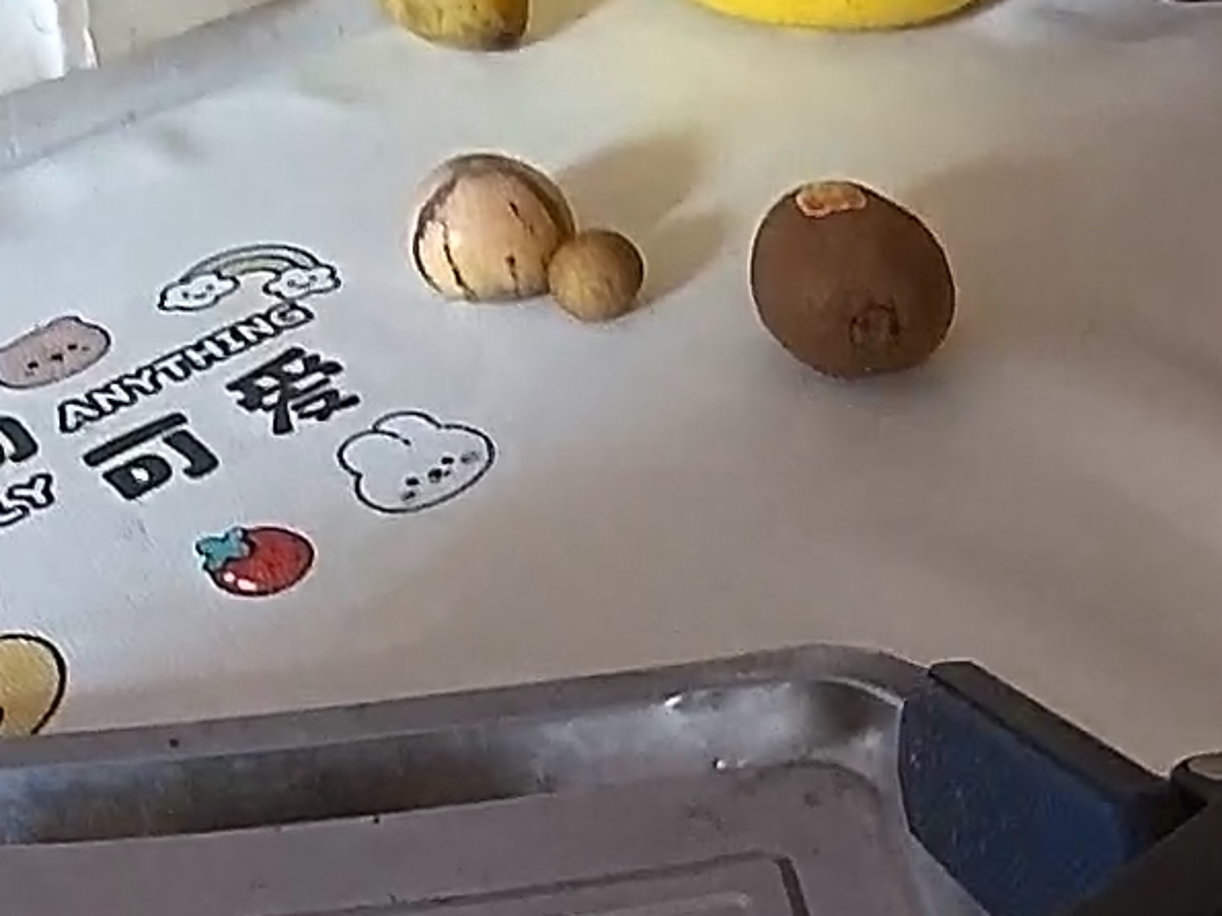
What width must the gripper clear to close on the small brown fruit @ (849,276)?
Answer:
The estimated width of the small brown fruit @ (849,276) is 56 mm.
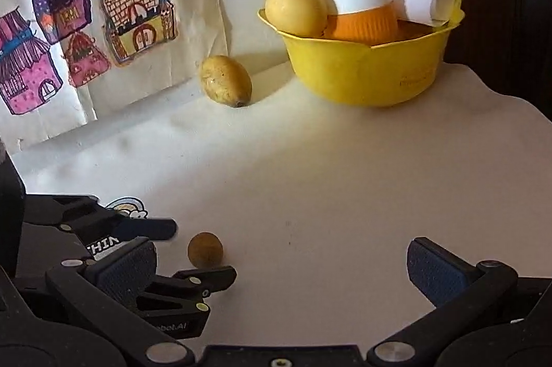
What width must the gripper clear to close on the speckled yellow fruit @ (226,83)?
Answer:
The estimated width of the speckled yellow fruit @ (226,83) is 65 mm.
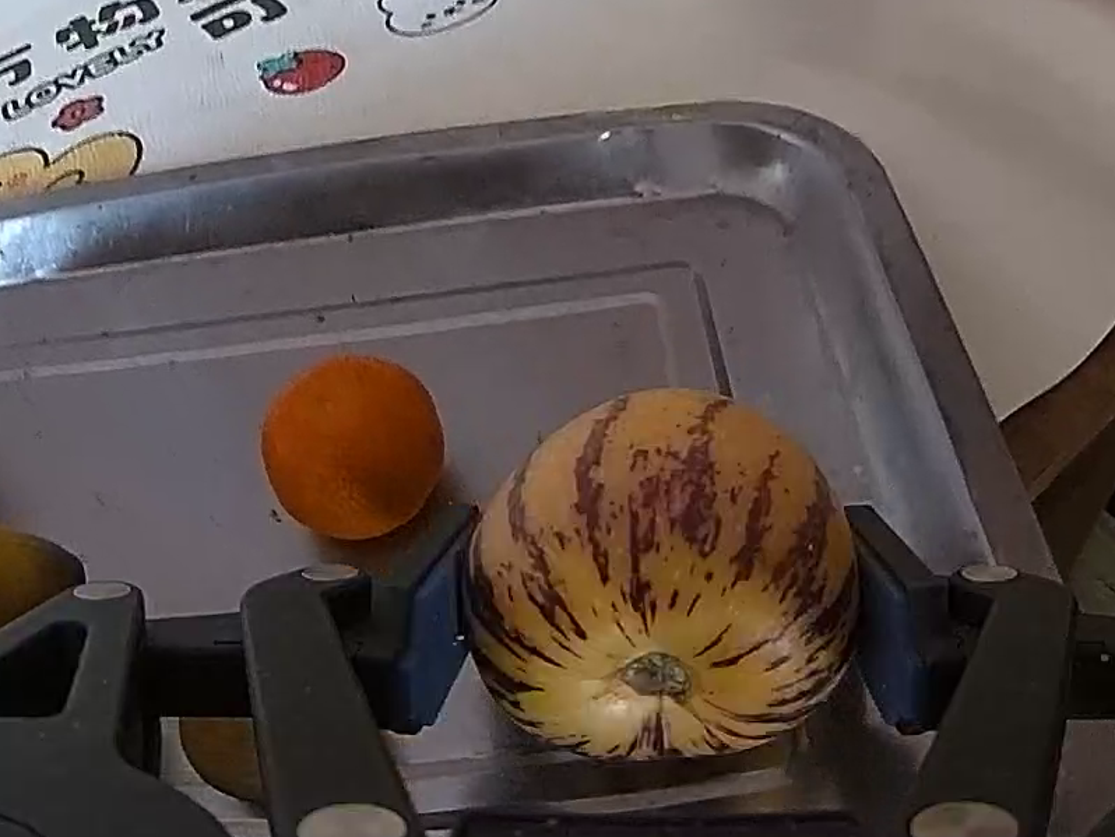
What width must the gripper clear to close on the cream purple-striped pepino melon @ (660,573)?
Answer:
The estimated width of the cream purple-striped pepino melon @ (660,573) is 44 mm.
